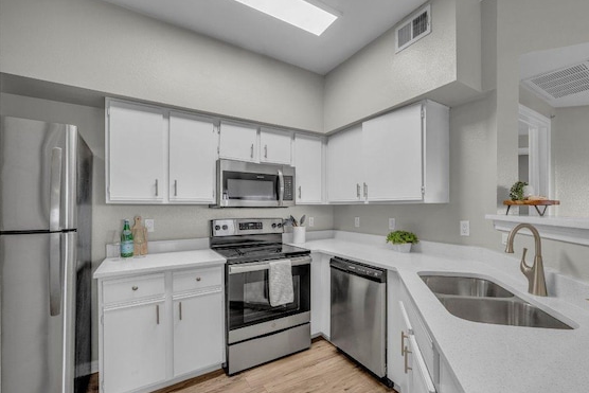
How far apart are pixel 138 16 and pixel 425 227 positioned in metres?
2.93

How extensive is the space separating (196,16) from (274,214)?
1.94 meters

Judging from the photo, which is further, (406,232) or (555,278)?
(406,232)

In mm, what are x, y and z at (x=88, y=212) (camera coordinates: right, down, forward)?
(-1557, 125, 2119)

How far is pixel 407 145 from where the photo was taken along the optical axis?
85.2 inches

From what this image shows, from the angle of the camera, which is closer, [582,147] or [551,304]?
[551,304]

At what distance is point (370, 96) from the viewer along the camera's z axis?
2.45 m

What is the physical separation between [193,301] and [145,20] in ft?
7.27

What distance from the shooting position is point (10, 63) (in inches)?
70.1

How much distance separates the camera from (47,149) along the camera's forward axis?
1476 millimetres

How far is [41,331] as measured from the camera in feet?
4.63

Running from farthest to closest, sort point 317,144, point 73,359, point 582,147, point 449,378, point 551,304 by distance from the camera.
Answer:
point 317,144, point 582,147, point 73,359, point 551,304, point 449,378

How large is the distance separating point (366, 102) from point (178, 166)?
70.7 inches

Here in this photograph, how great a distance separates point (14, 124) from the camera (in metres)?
1.43

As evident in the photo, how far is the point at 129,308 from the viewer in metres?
1.87

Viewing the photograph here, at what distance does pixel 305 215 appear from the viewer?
10.8 ft

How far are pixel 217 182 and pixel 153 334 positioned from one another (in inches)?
50.9

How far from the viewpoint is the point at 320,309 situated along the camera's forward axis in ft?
8.40

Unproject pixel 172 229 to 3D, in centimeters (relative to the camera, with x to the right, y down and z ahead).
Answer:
(-113, 31, 255)

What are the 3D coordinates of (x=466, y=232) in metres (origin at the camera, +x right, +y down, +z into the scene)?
(1.37, 0.29, 2.02)

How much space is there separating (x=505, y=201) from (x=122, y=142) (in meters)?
2.82

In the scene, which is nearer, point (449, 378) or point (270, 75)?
point (449, 378)

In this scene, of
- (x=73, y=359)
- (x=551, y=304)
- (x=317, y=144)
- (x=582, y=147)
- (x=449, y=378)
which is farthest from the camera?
(x=317, y=144)
